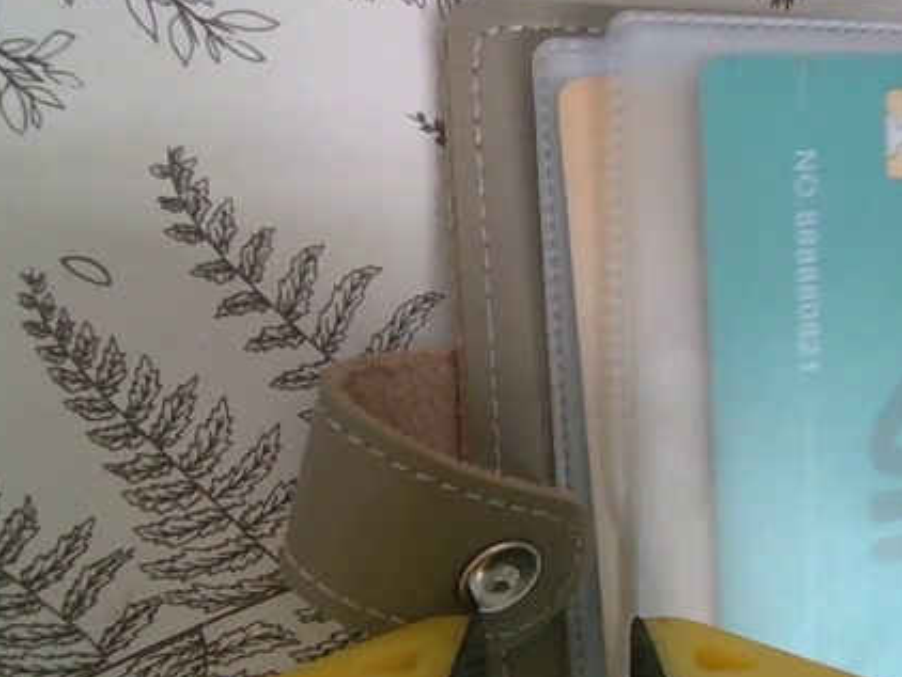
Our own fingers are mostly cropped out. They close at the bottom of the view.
Q: Give the end-effector-frame move to the card holder at (496, 246), all three parts. Answer in mm.
A: 8 mm left; 39 mm up; 28 mm forward
